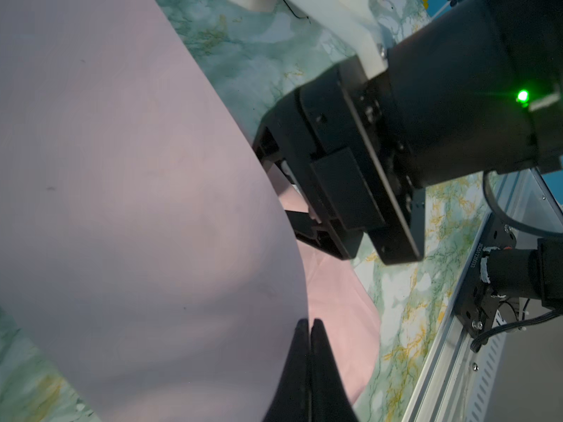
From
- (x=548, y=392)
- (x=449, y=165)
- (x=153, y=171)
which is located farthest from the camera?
(x=548, y=392)

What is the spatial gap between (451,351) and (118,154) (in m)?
0.398

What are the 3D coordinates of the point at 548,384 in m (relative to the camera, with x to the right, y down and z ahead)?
(0.443, 0.273, 0.360)

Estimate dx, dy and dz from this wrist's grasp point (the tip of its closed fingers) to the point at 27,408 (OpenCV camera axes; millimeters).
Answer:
(-159, 64, 72)

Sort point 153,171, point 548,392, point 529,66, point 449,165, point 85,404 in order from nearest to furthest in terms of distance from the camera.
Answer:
point 529,66 → point 449,165 → point 153,171 → point 85,404 → point 548,392

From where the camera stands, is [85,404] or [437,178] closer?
[437,178]

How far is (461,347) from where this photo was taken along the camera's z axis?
30.4 cm

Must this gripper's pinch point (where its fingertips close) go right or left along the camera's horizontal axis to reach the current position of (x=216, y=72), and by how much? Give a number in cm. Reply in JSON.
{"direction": "left", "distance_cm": 7.3}

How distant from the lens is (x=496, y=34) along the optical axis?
0.054 m

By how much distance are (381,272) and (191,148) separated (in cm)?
25.4

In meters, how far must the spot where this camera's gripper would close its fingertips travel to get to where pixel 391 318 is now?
0.223

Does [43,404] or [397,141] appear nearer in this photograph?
[397,141]

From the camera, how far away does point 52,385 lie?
0.173 meters

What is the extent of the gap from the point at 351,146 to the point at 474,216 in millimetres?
415

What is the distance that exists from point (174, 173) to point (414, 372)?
0.325m

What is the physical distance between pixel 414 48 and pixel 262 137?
0.189 feet

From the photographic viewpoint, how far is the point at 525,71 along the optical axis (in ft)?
0.171

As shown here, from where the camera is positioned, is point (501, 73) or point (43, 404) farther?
point (43, 404)

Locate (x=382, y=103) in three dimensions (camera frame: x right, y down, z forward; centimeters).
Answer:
(3.5, -3.5, 7.7)

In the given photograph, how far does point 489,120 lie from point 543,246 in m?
0.357

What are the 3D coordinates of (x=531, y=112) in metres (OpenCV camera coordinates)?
(0.067, -0.025, 0.054)

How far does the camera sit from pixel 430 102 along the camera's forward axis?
2.61 inches

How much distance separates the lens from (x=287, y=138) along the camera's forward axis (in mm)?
81

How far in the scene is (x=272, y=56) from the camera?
0.849ft

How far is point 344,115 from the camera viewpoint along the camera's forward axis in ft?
0.200

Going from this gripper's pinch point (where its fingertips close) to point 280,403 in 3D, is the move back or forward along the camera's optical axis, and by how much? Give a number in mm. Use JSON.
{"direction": "back", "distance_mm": 36}

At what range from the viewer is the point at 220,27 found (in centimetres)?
24.1
